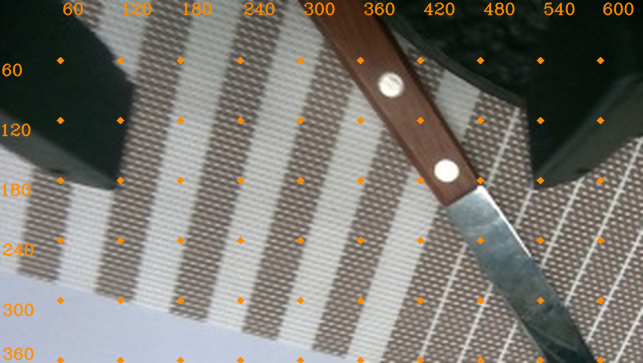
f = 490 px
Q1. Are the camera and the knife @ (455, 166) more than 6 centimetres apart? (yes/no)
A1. Yes

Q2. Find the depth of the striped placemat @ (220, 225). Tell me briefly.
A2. Close to 14.6 centimetres.

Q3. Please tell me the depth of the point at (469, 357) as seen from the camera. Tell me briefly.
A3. It's roughly 15.3 centimetres from the lens.

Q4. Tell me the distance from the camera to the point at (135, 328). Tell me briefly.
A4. It's about 15.7 centimetres away.

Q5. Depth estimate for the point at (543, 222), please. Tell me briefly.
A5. 14.0 centimetres, roughly.

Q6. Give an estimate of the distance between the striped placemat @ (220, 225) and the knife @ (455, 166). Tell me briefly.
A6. I get 7.0 centimetres.

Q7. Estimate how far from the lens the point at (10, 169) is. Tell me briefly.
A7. 14.6 centimetres from the camera.

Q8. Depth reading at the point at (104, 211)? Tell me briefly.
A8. 14.7 centimetres from the camera.

